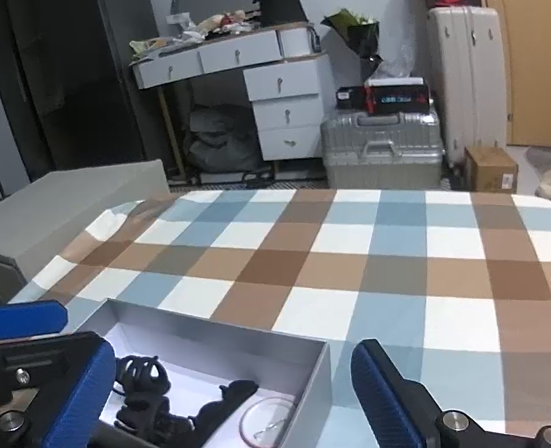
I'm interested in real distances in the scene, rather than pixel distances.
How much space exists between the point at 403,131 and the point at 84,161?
1.929 m

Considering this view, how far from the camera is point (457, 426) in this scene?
0.069 m

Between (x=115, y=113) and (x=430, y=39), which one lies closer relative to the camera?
(x=430, y=39)

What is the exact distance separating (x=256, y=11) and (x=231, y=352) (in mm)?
1891

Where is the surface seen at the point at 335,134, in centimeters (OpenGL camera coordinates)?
(23.4, 34.5, -141.1)

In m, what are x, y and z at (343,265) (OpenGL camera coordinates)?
(0.070, -0.042, -0.376)

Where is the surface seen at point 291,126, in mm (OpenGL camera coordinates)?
(80, 453, -1708)

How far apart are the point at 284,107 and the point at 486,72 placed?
91.5 cm

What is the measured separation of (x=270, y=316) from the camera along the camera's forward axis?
0.325m

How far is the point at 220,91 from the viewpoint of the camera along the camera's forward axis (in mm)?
2136

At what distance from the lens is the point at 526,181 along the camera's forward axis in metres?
1.397

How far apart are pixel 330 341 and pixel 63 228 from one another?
42.8 cm

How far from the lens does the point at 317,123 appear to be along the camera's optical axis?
5.459 feet

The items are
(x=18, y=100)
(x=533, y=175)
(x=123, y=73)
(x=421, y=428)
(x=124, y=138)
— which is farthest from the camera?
(x=18, y=100)

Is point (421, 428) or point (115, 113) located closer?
point (421, 428)

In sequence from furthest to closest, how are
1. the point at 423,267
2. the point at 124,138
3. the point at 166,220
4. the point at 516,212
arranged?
the point at 124,138
the point at 166,220
the point at 516,212
the point at 423,267

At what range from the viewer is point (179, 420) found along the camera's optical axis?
0.681 ft

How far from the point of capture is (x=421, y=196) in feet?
1.578

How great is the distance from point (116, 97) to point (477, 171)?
5.890 feet

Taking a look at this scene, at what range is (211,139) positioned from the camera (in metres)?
1.995

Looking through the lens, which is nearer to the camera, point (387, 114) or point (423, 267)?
point (423, 267)

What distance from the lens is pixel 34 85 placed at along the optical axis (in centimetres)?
205.9

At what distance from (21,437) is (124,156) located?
2204mm
